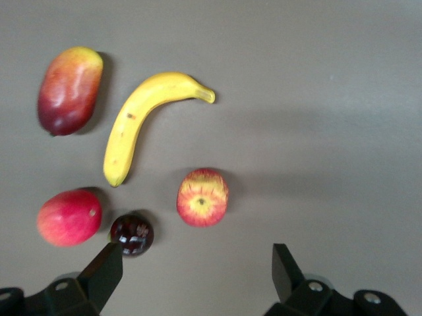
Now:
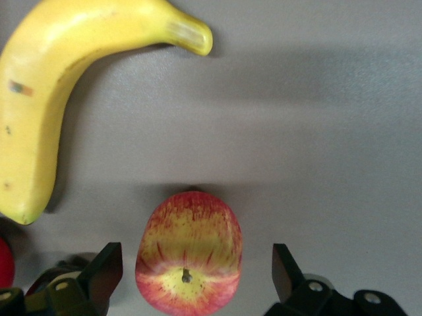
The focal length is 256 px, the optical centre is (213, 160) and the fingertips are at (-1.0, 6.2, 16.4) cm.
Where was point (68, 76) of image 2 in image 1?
[150, 111]
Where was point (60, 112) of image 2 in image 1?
[141, 128]
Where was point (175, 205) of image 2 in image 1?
[195, 173]
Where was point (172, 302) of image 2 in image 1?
[194, 216]
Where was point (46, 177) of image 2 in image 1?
[130, 161]
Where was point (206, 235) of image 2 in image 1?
[211, 182]
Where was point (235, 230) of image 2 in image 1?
[224, 184]
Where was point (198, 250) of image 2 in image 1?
[208, 187]
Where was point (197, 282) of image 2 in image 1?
[206, 205]
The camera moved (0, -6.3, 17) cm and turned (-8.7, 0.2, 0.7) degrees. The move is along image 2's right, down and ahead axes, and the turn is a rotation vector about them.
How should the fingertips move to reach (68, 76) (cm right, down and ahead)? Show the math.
In image 1: (150, 111)
Lens distortion: small
Without the rotation = (150, 111) rotated by (8.7, -0.2, -0.7) degrees = (146, 70)
Disparity in x = 146 - 68 = 78 px
Pixels from centre = 146 - 213 = -67 px
Depth = (focal length * move right - pixels from centre * move ahead) / disparity = (256 * 0 - (-67) * 17) / 78 = (0 - (-1139)) / 78 = 1139 / 78 = 14.6 cm
Right of the camera = (x - centre x) * depth / focal length = (68 - 213) * 14.6 / 256 = -8.3 cm
Down from the camera = (y - centre y) * depth / focal length = (76 - 160) * 14.6 / 256 = -4.8 cm
From the fingertips = (right, down, depth) - fingertips = (-8.3, -4.8, 14.6) - (-1.0, 6.2, 16.4) = (-7.3, -11.0, -1.8) cm
Is that point where the fingertips would close? no
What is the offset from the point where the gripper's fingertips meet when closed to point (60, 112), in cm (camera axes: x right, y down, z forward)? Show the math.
In image 1: (141, 128)
Lens distortion: small
Without the rotation = (141, 128) rotated by (8.7, -0.2, -0.7) degrees = (137, 88)
Disparity in x = 137 - 60 = 77 px
Pixels from centre = 137 - 213 = -76 px
Depth = (focal length * move right - pixels from centre * move ahead) / disparity = (256 * 0 - (-76) * 17) / 77 = (0 - (-1292)) / 77 = 1292 / 77 = 16.8 cm
Right of the camera = (x - centre x) * depth / focal length = (60 - 213) * 16.8 / 256 = -10.0 cm
Down from the camera = (y - centre y) * depth / focal length = (112 - 160) * 16.8 / 256 = -3.2 cm
From the fingertips = (right, down, depth) - fingertips = (-10.0, -3.2, 16.8) - (-1.0, 6.2, 16.4) = (-9.0, -9.4, 0.4) cm
Is that point where the fingertips would close? no
